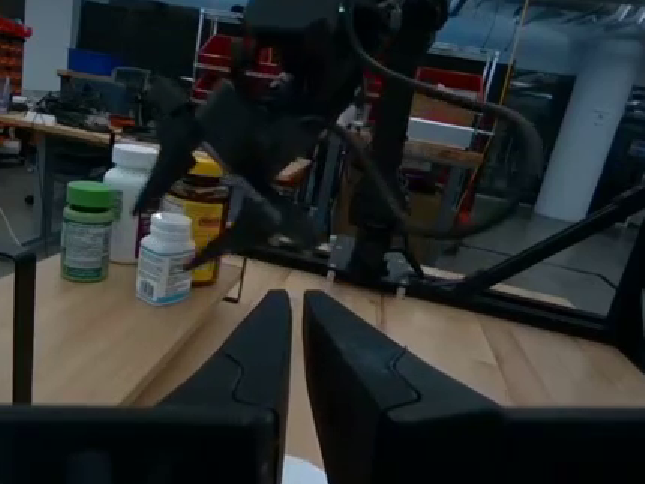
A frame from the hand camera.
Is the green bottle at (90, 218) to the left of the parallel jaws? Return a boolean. true
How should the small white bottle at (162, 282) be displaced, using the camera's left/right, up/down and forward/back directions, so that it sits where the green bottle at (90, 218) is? 0.072 m left, 0.061 m up and 0.011 m forward
